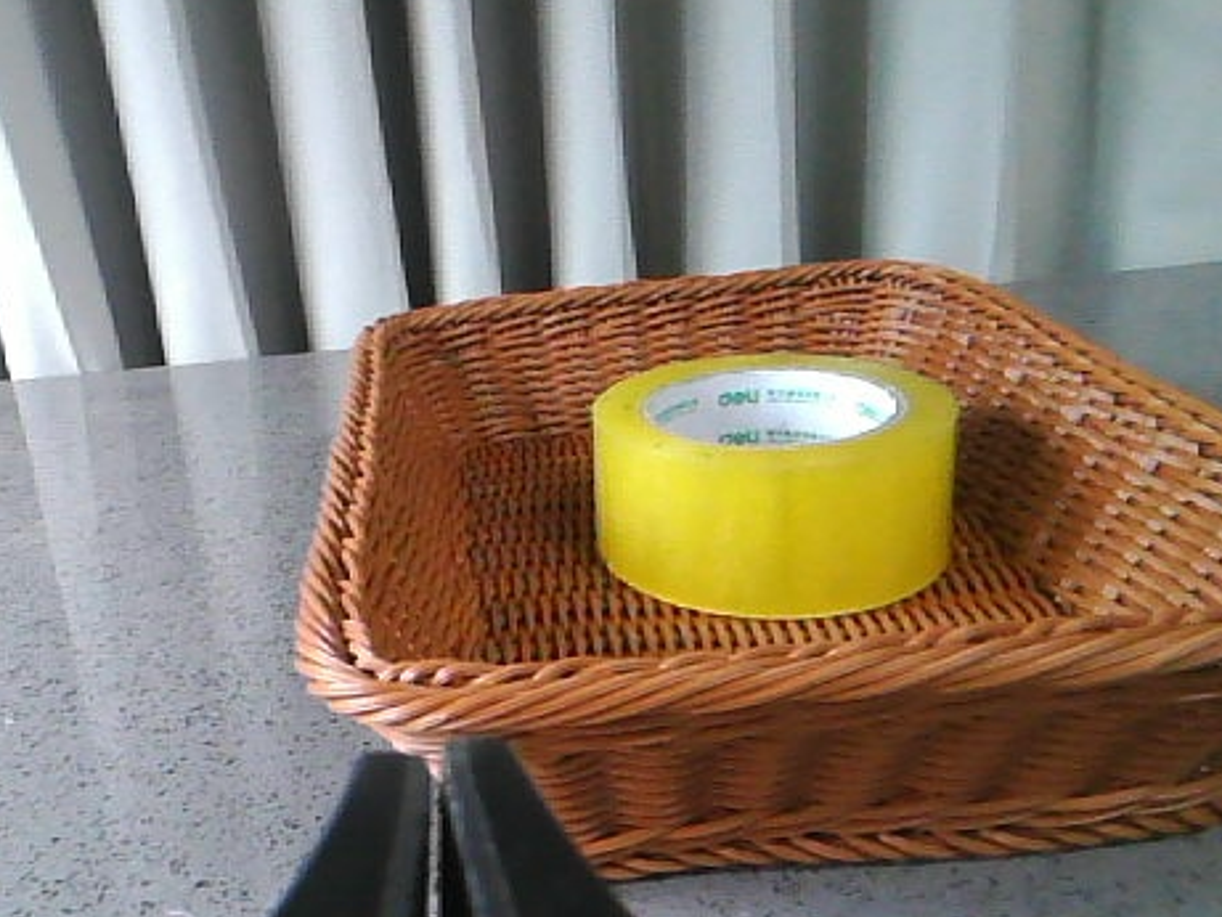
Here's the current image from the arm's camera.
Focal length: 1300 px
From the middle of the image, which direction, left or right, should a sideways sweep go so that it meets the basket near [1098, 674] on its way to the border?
Right.

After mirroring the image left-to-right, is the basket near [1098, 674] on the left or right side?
Left.

